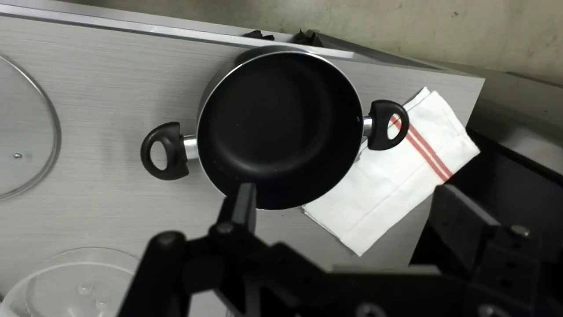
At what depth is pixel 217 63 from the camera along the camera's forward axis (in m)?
0.487

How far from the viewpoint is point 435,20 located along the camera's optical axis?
1.454 meters

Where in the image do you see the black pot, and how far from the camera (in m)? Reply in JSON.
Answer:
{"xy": [277, 127], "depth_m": 0.541}

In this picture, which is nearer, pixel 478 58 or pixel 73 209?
pixel 73 209

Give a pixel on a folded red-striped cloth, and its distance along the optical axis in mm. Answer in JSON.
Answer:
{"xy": [386, 189], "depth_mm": 648}

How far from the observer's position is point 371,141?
0.492 m

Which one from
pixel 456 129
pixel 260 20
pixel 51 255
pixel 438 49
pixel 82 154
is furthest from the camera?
pixel 438 49

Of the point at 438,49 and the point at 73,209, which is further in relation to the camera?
the point at 438,49

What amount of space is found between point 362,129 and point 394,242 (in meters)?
0.372

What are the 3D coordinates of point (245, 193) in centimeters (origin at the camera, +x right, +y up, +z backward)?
(-1.7, -1.5, -14.4)

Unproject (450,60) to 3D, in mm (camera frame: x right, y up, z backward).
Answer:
(808, 477, -1560)

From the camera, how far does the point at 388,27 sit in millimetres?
1423

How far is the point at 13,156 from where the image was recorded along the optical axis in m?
0.473

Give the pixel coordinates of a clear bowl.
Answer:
[74,281]

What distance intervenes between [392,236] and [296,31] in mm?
964

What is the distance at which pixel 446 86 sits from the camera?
0.586m

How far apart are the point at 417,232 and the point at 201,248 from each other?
710 mm

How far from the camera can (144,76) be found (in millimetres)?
474

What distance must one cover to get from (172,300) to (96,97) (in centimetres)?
47.2

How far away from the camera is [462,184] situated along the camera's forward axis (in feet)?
2.323
